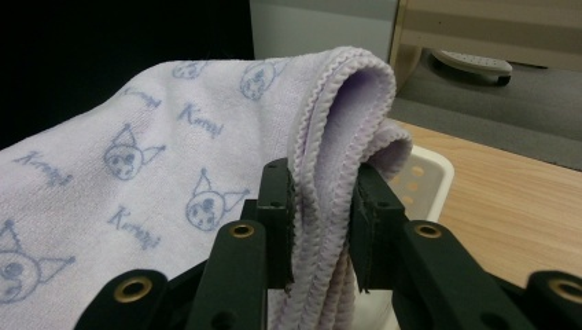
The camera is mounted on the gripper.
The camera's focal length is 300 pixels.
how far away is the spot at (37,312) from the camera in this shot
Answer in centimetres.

Around 9.2 centimetres.

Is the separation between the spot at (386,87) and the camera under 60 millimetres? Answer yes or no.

no

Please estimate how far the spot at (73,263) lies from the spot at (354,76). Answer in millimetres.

About 112 millimetres, straight-line.

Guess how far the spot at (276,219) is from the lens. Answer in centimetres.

7.4 centimetres.

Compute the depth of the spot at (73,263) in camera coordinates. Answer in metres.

Around 0.099 metres.

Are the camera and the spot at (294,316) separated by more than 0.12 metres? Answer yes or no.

no

